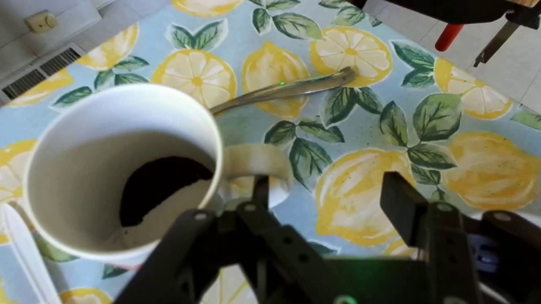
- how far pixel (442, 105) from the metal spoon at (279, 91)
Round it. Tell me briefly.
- Looks like 14cm.
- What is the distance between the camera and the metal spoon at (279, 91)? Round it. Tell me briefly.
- The metal spoon at (279, 91) sits about 27cm away.
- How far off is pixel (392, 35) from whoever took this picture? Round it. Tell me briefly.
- 31cm, roughly.
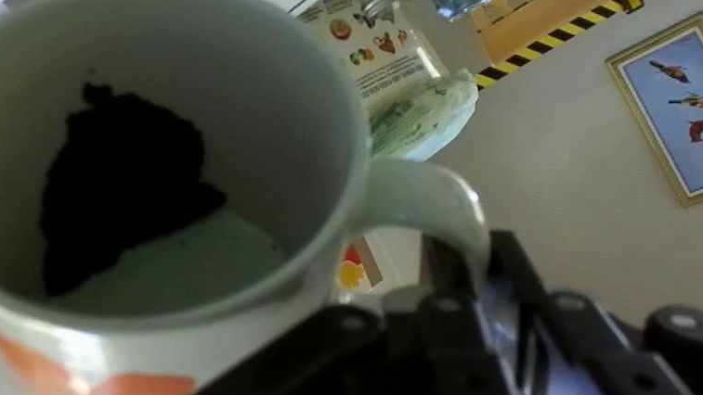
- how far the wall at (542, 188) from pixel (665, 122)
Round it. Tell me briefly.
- Looks like 40cm.
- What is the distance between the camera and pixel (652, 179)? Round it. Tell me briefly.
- Pixel (652, 179) sits about 200cm away.
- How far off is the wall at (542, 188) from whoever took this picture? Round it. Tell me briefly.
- 211cm, roughly.
